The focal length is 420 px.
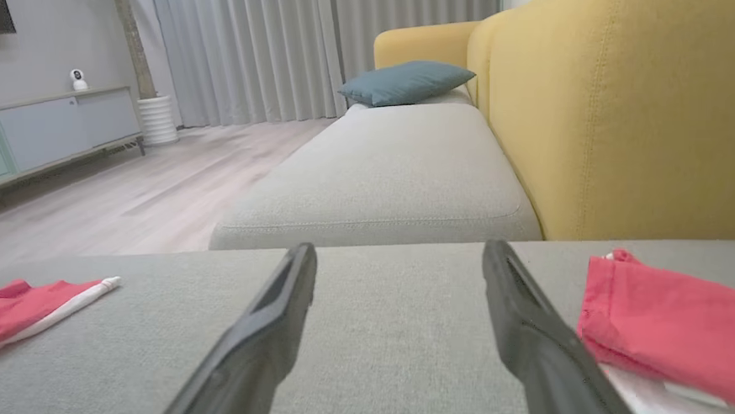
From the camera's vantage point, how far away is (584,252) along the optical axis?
1.339 feet

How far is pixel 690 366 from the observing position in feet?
0.665

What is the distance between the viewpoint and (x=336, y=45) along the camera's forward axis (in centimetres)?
373.7

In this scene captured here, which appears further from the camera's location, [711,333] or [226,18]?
[226,18]

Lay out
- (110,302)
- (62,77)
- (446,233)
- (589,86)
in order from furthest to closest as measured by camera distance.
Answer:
(62,77)
(446,233)
(589,86)
(110,302)

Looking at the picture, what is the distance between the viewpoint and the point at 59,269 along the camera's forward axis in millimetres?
533

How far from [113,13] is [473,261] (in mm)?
3893

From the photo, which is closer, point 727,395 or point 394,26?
point 727,395

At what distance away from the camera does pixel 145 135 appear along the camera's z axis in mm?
3330

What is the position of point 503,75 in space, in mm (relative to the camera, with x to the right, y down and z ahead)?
(375, -363, 1131)

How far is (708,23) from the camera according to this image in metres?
0.428

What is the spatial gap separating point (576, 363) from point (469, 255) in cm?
37.0

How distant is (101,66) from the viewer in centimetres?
319.6

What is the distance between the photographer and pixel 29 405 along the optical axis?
0.291 m

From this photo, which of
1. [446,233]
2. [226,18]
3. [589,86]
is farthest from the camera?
[226,18]

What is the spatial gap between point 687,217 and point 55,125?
2966 mm

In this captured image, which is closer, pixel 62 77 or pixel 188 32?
pixel 62 77

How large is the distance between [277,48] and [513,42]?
126.90 inches

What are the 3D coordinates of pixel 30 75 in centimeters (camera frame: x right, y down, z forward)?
(-209.1, -81.8, 266.4)

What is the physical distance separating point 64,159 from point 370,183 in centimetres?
250.7

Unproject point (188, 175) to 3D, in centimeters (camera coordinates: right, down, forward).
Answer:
(-101.6, -17.8, 243.1)

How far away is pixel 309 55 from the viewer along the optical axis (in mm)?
3787

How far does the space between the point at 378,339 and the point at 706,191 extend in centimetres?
47.2
